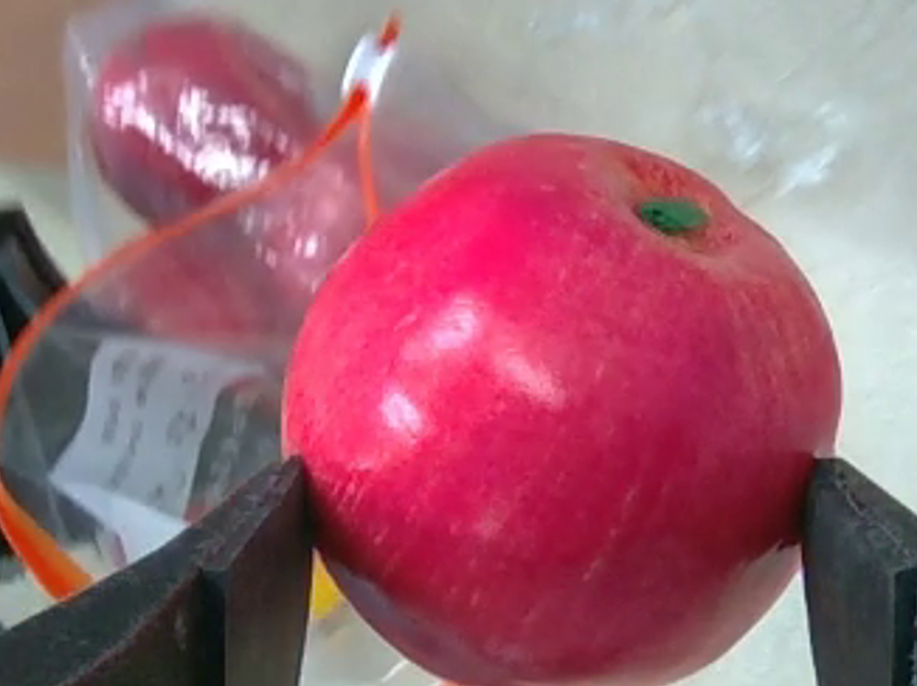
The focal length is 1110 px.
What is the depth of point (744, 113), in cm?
31.6
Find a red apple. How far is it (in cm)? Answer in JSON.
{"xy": [561, 392], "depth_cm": 12.4}
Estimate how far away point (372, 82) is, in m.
0.263
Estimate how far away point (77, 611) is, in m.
0.094
